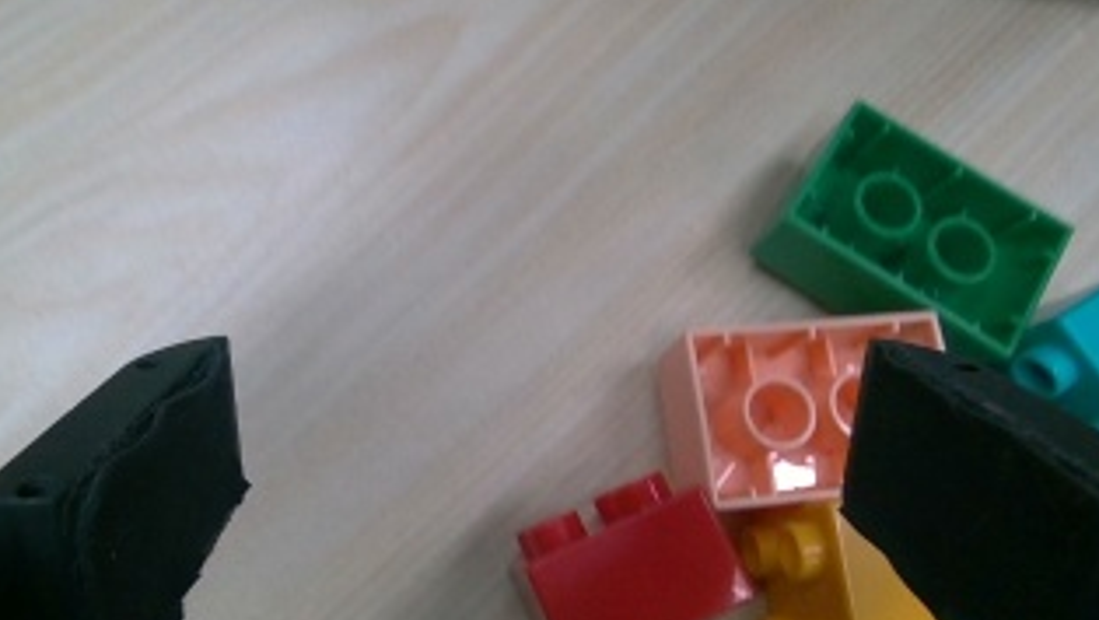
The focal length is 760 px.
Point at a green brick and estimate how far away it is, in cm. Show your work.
Position in the image: (897, 236)
Edge pixels: (806, 182), (1031, 316)
Size in pixels = sqrt((1031 - 806)^2 + (316 - 182)^2) = 262 px
True size ≈ 4.8 cm
Distance = focal length * true size / size in pixels = 760 * 4.8 / 262 = 13.9 cm
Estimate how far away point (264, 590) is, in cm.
14.5
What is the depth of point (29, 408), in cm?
15.2
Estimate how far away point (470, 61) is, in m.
0.177
